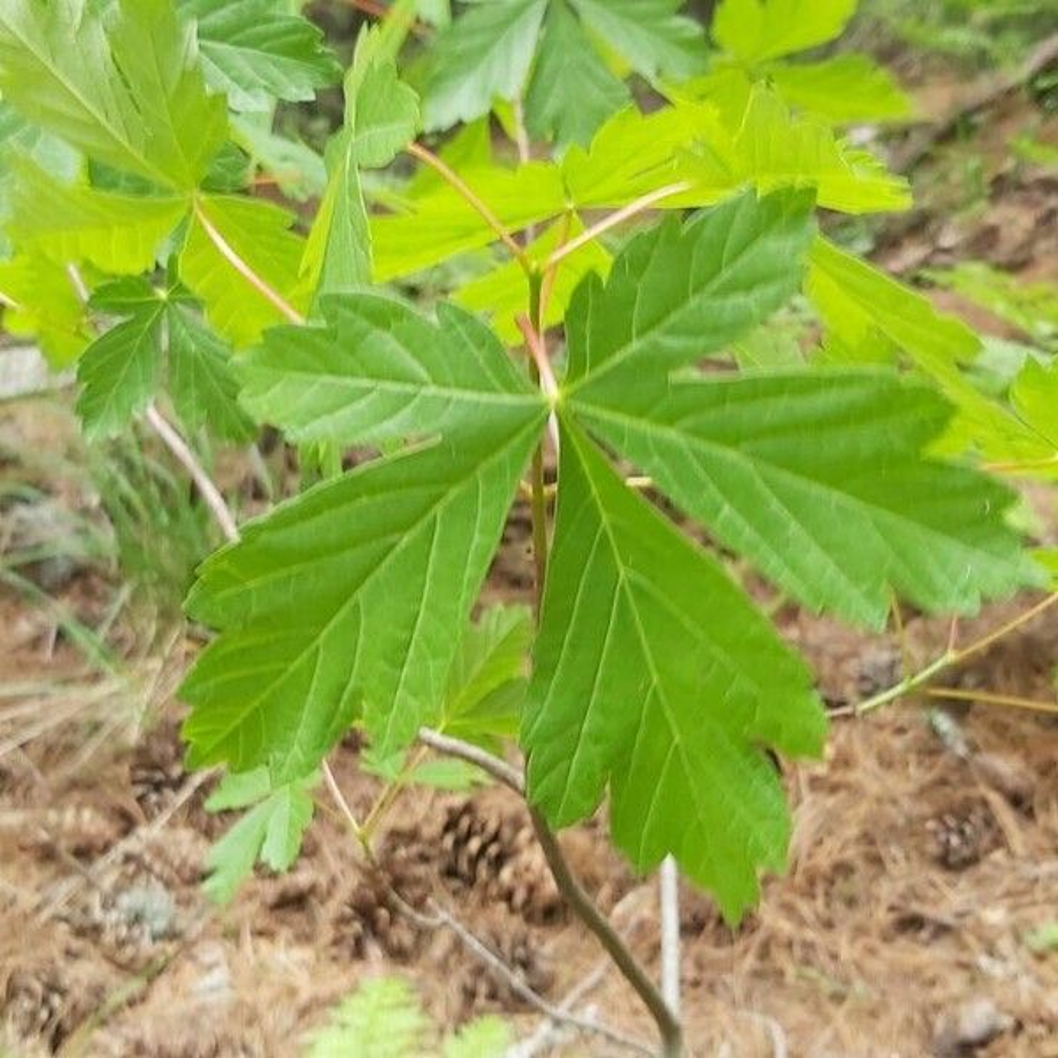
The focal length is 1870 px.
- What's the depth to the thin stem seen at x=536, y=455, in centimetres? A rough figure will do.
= 32
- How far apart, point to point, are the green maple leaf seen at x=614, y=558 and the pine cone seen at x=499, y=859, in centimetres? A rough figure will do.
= 39
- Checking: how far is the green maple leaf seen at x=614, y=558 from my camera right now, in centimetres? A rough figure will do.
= 32
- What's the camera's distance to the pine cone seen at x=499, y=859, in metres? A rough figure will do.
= 0.68
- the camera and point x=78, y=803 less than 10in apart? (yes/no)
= no
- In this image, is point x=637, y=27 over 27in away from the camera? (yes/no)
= no
